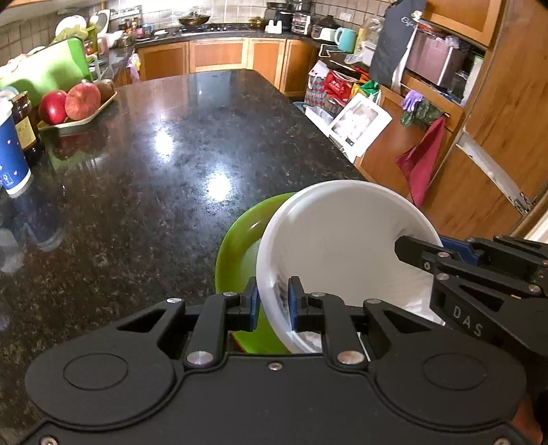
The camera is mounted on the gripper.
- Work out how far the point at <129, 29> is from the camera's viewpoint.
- 167.4cm
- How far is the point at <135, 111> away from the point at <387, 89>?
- 155.5cm
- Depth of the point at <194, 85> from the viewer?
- 52.8cm
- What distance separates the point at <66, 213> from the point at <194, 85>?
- 43.0cm
